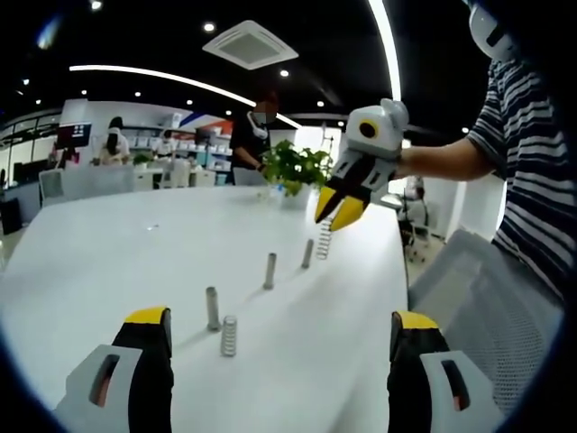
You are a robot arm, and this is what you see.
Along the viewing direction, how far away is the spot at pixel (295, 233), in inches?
It's roughly 22.2 inches from the lens.

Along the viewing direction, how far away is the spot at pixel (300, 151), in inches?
It's roughly 34.4 inches from the lens.

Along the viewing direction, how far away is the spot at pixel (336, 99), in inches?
It's roughly 141.5 inches from the lens.

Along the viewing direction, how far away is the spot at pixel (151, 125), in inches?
It's roughly 127.8 inches from the lens.

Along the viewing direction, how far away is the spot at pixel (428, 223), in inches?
It's roughly 98.8 inches from the lens.

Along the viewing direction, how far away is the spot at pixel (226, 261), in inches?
It's roughly 13.5 inches from the lens.

